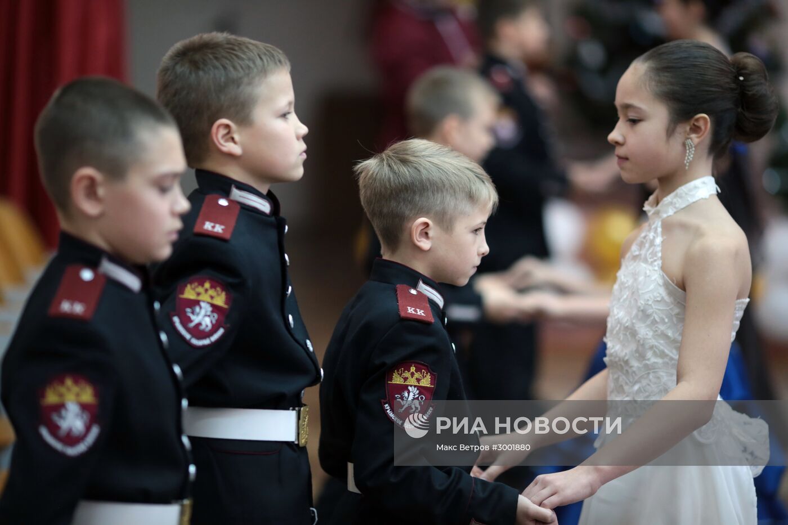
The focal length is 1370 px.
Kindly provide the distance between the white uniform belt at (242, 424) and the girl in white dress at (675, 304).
1.5 feet
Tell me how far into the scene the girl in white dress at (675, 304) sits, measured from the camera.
4.7 feet
